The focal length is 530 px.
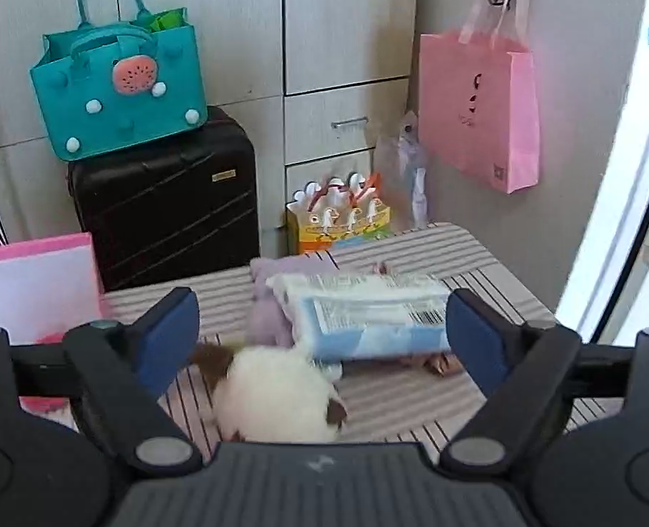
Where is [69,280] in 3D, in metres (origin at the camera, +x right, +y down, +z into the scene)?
(-0.185, 0.018, 0.359)

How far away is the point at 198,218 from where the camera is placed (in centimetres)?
101.7

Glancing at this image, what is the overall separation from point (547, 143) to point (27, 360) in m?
0.971

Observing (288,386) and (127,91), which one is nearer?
(288,386)

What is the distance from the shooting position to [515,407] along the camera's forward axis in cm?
7.8

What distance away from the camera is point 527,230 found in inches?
40.39

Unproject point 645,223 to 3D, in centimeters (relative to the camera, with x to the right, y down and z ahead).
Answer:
(61.1, -5.2, 88.3)

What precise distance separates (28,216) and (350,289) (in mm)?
989

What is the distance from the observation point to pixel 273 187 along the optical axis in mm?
1346

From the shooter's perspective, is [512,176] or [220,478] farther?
[512,176]

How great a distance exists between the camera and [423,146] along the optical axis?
1.171 meters

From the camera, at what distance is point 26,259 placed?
338 mm

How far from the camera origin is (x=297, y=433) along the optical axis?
30.9 centimetres

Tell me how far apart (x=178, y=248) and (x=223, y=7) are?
507 millimetres

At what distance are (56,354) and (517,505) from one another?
0.083m

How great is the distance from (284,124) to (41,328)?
3.151ft

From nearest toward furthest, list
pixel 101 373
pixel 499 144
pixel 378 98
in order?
pixel 101 373, pixel 499 144, pixel 378 98

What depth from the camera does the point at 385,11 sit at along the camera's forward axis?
116.0 centimetres

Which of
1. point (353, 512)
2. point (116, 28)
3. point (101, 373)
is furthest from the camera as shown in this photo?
point (116, 28)

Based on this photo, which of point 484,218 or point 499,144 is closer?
point 499,144

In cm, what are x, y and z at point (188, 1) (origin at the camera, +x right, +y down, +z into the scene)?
(-28.0, -52.5, 96.6)

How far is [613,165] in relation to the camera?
78.8 cm

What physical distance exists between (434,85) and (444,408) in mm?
849
